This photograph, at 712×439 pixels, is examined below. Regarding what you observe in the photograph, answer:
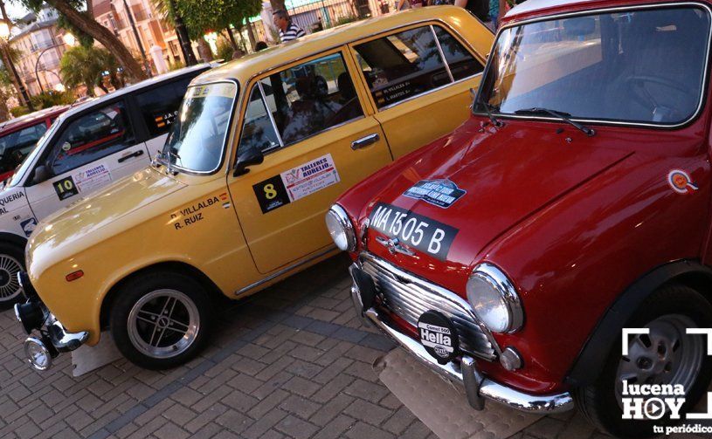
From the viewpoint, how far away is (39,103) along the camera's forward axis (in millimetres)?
26110

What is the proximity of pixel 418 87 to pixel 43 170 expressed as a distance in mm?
4319

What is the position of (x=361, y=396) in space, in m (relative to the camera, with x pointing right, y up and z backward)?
(0.03, -1.05, -3.56)

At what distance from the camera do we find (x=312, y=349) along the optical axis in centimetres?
425

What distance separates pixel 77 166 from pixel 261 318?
10.9 ft

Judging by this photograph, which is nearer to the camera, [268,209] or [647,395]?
[647,395]

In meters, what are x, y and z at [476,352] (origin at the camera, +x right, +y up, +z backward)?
(0.53, -0.59, -2.67)

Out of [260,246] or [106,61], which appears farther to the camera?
[106,61]

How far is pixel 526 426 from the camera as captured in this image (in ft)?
9.80

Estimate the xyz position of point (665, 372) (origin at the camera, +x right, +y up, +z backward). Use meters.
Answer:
(1.37, -0.68, -2.68)

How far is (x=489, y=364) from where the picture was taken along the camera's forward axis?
267 centimetres

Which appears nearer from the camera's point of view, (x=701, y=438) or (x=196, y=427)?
(x=701, y=438)

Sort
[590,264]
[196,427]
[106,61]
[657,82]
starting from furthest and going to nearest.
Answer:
1. [106,61]
2. [196,427]
3. [657,82]
4. [590,264]

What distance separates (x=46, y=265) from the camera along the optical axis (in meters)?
4.00

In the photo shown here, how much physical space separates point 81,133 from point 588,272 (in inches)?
240

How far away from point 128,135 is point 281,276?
3.37 metres

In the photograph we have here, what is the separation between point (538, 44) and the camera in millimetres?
3446

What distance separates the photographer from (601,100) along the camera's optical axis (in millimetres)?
2970

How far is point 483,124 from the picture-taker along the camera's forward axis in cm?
357

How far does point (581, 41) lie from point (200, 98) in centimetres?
305

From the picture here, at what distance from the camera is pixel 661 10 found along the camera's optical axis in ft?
9.14

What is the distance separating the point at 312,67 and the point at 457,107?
1.24 m

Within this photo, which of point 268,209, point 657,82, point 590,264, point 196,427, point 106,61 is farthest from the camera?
point 106,61
